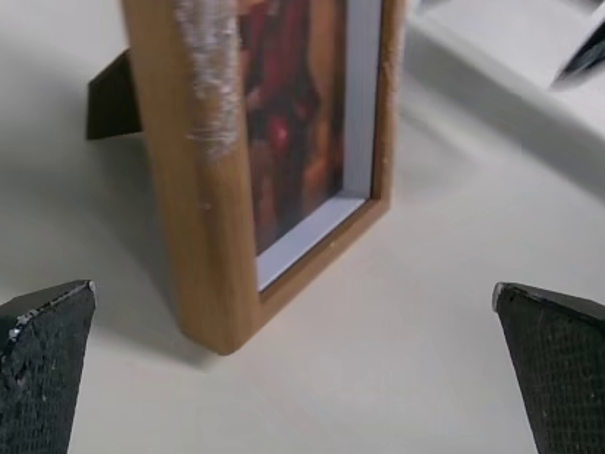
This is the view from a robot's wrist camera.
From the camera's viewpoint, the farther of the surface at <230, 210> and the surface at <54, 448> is the surface at <230, 210>.
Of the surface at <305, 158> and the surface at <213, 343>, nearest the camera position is the surface at <213, 343>.
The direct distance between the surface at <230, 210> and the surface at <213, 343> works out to 0.053 m.
